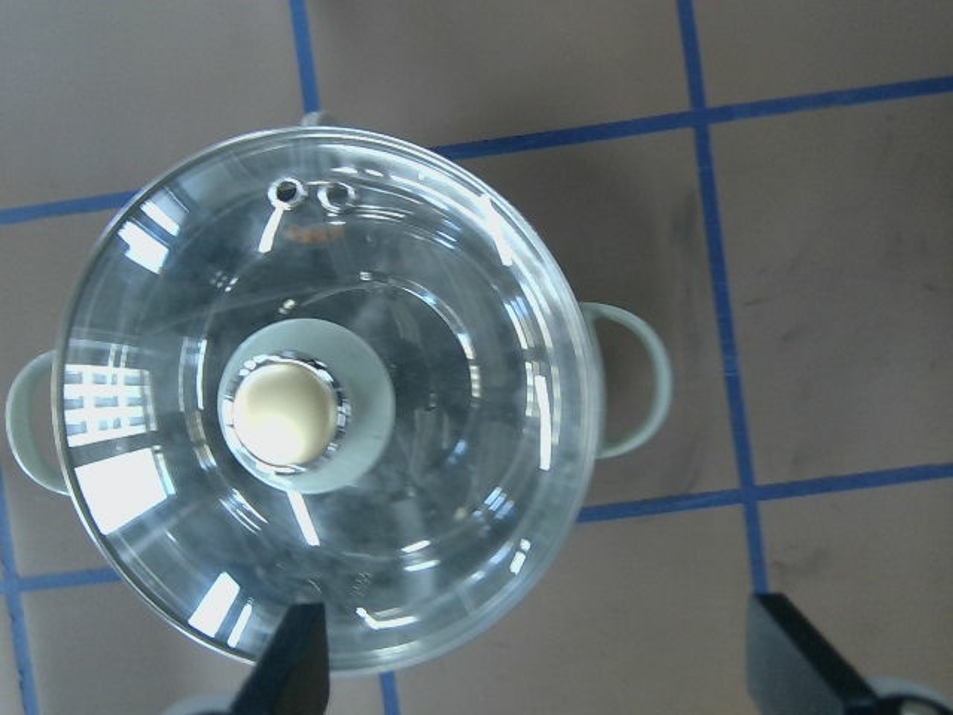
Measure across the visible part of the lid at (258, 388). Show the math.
Physical span ≈ 25.3 cm
Endpoints: (60, 364), (597, 431)
Span in the image = sqrt((597 - 60)^2 + (431 - 364)^2) = 541 px
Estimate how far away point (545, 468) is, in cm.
34.0
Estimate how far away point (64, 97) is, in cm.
44.2
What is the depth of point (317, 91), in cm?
43.8
